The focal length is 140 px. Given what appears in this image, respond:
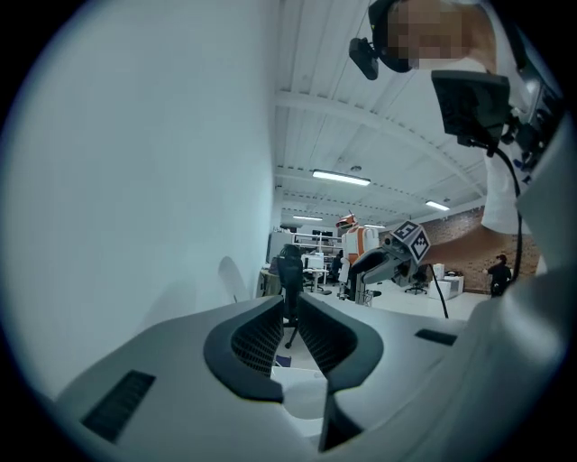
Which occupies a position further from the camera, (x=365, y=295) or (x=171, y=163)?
(x=365, y=295)

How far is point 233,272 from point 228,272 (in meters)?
0.03

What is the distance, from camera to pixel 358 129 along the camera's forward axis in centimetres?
167.4

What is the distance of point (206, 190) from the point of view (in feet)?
1.34

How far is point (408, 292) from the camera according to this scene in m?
2.96

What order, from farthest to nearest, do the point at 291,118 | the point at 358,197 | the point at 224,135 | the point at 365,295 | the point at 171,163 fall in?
1. the point at 358,197
2. the point at 291,118
3. the point at 365,295
4. the point at 224,135
5. the point at 171,163

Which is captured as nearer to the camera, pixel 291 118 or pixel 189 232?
pixel 189 232

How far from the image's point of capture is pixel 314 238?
451.4 centimetres

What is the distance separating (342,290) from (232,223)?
1536 mm

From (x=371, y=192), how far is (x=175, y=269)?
14.075 ft

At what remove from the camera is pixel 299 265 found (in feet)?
4.31

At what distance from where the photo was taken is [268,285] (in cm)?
216.1

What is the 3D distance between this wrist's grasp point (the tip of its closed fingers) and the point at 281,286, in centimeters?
150.6

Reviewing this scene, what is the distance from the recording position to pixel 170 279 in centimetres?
25.6

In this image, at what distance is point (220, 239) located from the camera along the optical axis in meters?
0.56

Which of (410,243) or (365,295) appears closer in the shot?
(410,243)

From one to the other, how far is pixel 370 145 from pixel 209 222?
261.9cm

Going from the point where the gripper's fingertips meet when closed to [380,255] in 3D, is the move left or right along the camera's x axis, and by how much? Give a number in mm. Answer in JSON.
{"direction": "right", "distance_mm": 222}

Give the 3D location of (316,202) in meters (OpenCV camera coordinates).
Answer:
(0.852, -0.794, 4.280)

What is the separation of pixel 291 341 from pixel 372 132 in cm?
297.0

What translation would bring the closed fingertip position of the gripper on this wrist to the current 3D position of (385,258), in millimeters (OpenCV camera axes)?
(219, 21, 173)

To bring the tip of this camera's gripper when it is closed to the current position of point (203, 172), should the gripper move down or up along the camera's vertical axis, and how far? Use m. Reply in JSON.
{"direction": "up", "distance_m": 0.224}

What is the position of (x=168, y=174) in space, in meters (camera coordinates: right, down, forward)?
(-0.266, -0.115, 0.227)

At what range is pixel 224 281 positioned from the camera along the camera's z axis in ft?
1.51

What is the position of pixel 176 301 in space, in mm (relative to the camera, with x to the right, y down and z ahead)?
(-296, 194, 266)

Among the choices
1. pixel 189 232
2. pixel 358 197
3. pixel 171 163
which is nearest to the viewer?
pixel 171 163

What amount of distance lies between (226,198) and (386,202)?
4933mm
